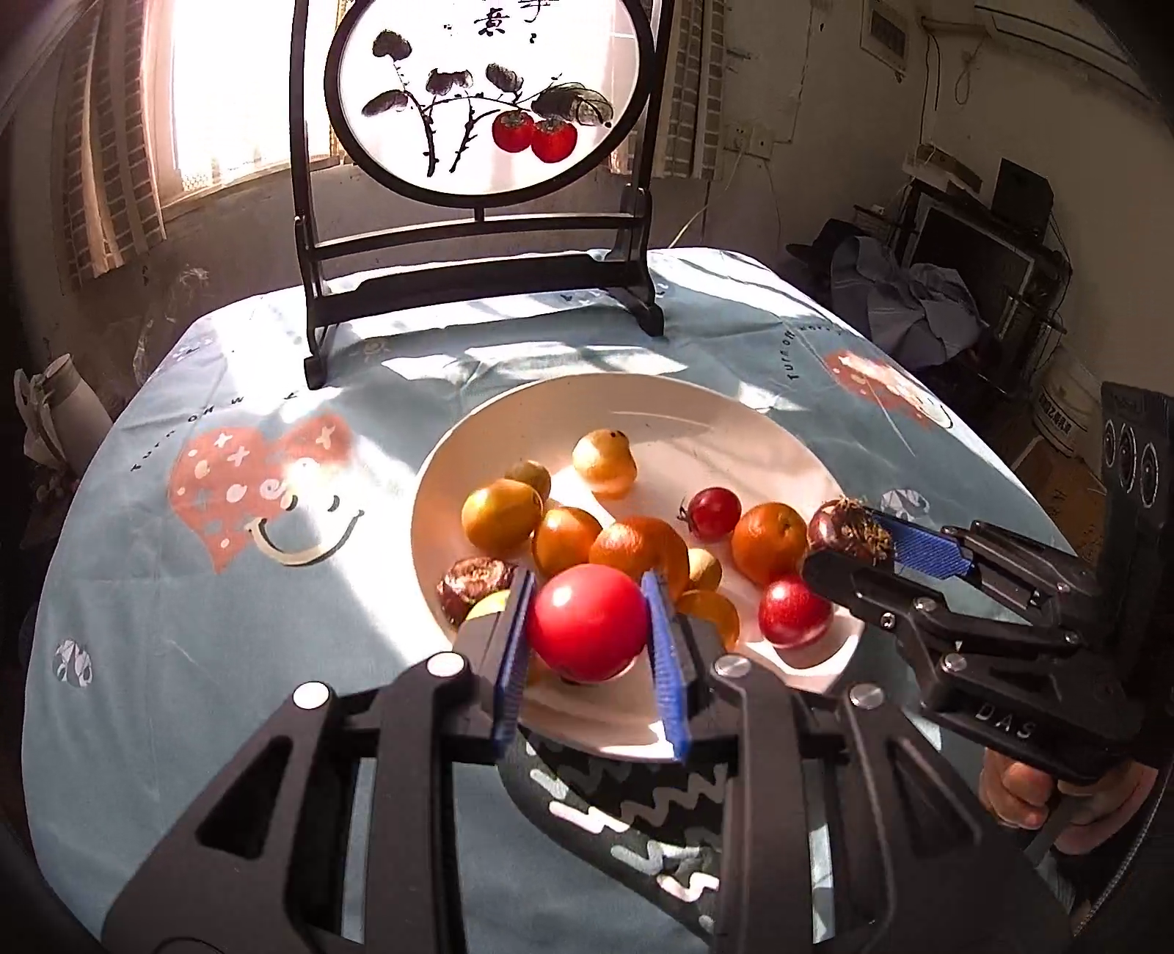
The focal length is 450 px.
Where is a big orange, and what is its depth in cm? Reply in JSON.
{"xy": [637, 544], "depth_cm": 18.4}
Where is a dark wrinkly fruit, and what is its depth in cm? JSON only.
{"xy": [475, 577], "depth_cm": 19.4}
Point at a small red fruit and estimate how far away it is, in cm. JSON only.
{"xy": [556, 137], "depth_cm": 33.9}
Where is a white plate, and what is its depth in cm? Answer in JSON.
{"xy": [695, 439], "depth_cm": 32.1}
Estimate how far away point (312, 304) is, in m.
0.345
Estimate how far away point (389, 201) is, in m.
0.803
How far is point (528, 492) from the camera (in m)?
0.226
